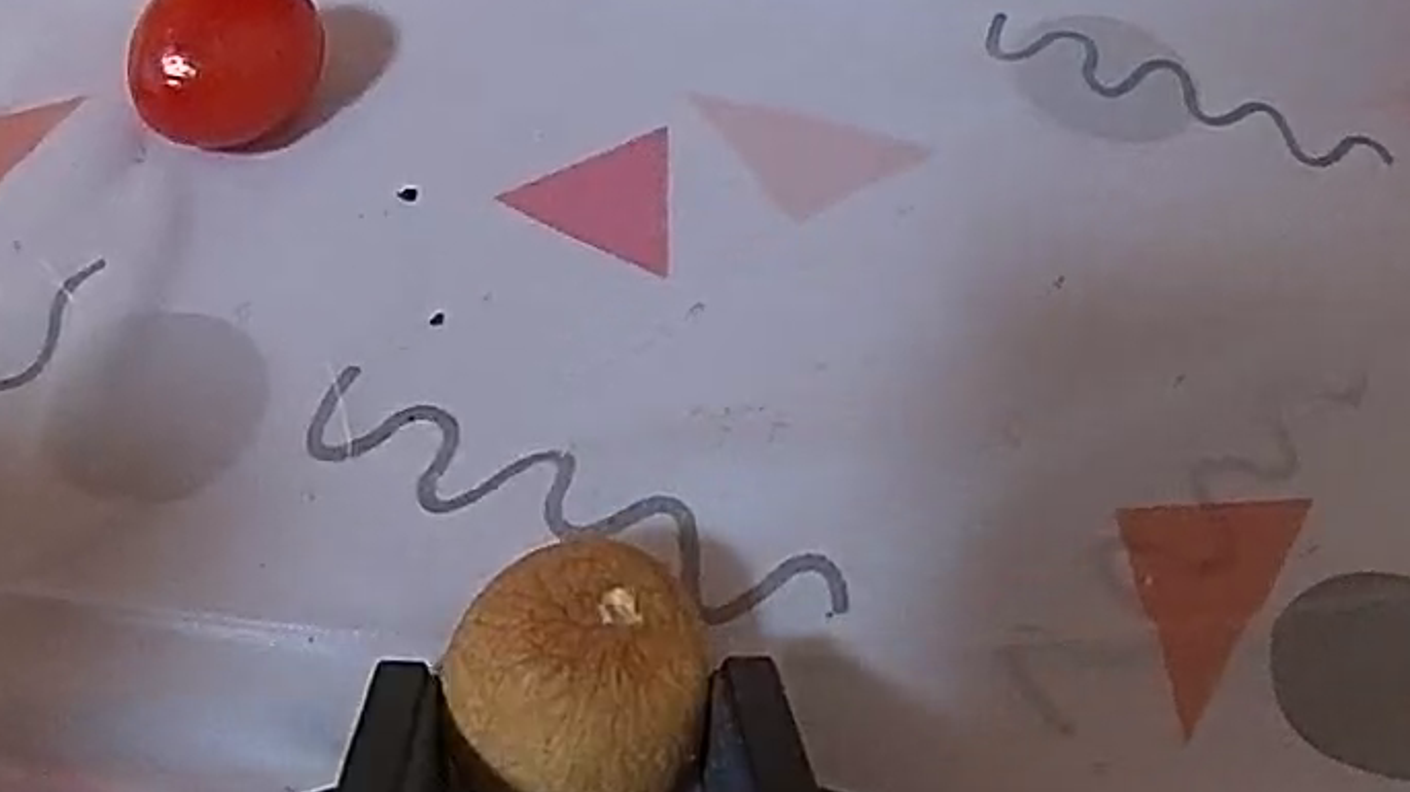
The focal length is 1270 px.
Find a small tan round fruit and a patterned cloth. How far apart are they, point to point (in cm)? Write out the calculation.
Small tan round fruit: at (575, 708), depth ~ 10.8 cm
Patterned cloth: at (1215, 262), depth ~ 15.4 cm
Difference in the image plane ~ 9.7 cm
Depth difference = 15.4 - 10.8 = 4.6 cm
Distance = sqrt(difference in the image plane**2 + depth difference**2) = sqrt(9.7**2 + 4.6**2) = 10.7 cm
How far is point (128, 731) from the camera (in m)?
0.125
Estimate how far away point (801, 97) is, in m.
0.183
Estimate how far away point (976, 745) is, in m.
0.116
